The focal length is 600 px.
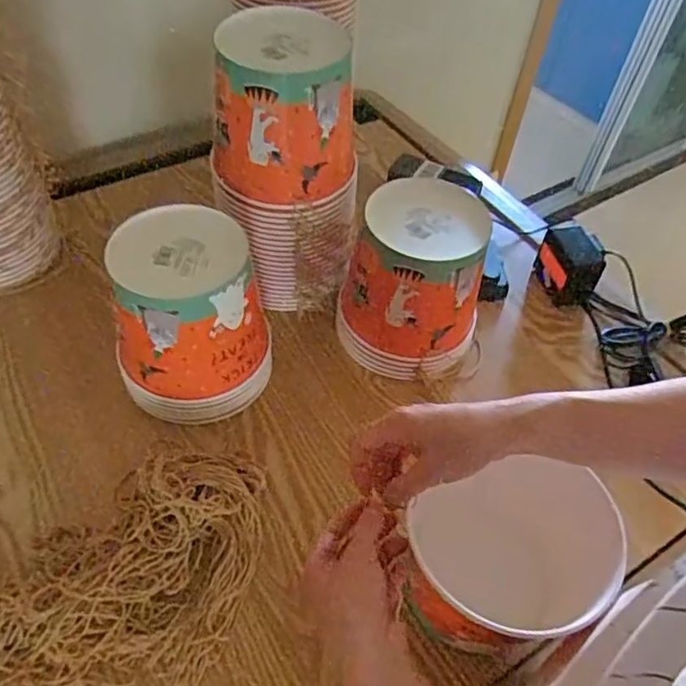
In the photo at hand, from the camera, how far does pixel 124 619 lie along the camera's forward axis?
1.618 feet

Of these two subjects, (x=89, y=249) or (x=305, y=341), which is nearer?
(x=305, y=341)

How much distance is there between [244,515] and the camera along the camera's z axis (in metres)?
0.563

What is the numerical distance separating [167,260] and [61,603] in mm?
307

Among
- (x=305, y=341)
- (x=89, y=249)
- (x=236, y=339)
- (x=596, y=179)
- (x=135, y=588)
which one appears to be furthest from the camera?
(x=596, y=179)

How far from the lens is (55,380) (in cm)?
66.2

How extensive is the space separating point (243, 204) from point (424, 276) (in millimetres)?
214

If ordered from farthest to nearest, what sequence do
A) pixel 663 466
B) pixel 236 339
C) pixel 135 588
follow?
pixel 236 339 → pixel 135 588 → pixel 663 466

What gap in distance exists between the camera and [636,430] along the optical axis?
41.0 centimetres

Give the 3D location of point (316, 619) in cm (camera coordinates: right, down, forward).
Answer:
(-2.3, 24.1, 51.8)

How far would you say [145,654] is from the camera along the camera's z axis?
0.486m

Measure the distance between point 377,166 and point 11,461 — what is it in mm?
682

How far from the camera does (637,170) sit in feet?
7.830

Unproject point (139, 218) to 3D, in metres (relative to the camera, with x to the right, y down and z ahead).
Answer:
(-0.196, -0.120, 0.584)

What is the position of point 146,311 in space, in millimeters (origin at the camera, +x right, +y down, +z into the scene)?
(-173, -28, 529)

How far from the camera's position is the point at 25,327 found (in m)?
0.696

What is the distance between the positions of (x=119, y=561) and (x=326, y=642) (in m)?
0.191

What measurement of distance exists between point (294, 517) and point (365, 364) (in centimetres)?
20.7

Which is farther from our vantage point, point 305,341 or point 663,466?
point 305,341

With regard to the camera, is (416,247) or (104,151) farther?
(104,151)

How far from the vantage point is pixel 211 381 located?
597 mm

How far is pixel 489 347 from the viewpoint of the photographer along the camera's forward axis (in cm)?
73.1

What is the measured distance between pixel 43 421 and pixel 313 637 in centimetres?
36.1
